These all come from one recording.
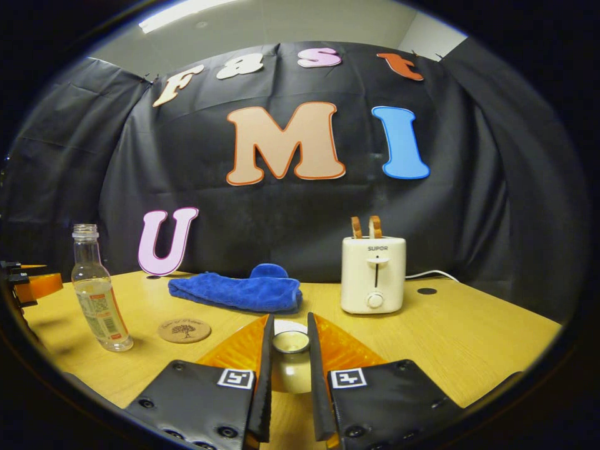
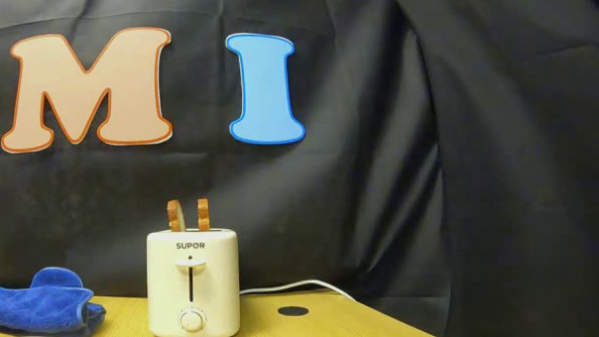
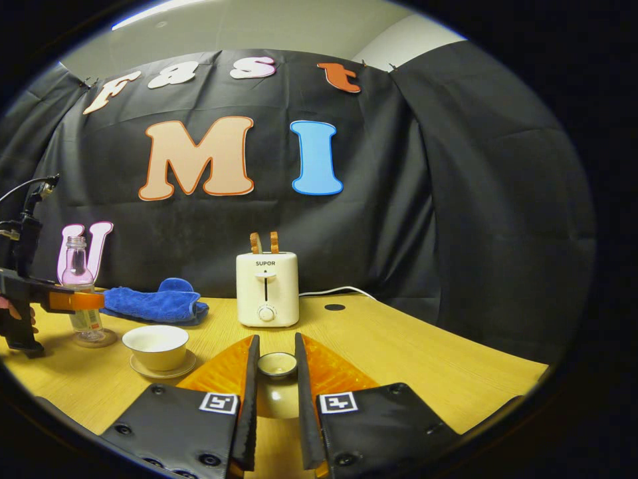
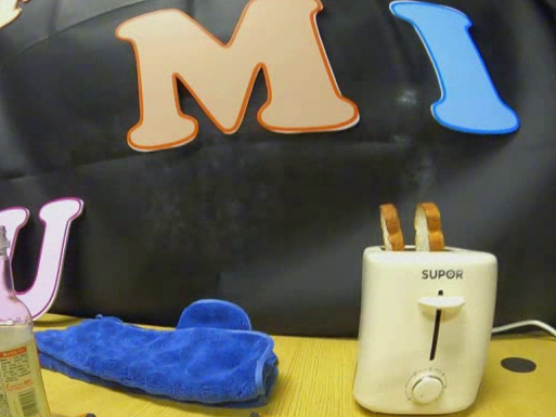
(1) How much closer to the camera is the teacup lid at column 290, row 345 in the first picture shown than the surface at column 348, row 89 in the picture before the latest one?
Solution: 61.5cm
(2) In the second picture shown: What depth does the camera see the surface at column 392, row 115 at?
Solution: 74.2cm
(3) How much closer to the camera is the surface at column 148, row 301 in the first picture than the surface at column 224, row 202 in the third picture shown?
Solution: 23.9cm
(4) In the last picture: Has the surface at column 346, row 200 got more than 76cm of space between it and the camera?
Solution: no
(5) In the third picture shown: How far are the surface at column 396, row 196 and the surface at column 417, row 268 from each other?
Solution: 28.4cm
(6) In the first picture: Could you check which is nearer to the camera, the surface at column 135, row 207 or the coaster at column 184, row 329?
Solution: the coaster at column 184, row 329
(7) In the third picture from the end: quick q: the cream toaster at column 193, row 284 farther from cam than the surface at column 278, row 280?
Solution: no
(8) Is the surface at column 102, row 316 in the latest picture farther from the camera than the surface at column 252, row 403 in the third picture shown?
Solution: yes
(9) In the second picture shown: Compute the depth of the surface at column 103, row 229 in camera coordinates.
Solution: 54.5cm
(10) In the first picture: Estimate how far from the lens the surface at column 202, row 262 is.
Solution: 67.4cm
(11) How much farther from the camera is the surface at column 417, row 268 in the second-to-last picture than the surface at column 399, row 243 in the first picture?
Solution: 32.5cm
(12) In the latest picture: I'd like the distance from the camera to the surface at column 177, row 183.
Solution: 56.5cm
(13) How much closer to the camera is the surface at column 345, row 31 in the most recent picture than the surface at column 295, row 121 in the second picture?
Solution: 17.8cm
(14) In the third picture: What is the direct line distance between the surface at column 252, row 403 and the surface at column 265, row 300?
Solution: 34.5cm
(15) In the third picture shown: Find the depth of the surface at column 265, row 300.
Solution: 38.7cm
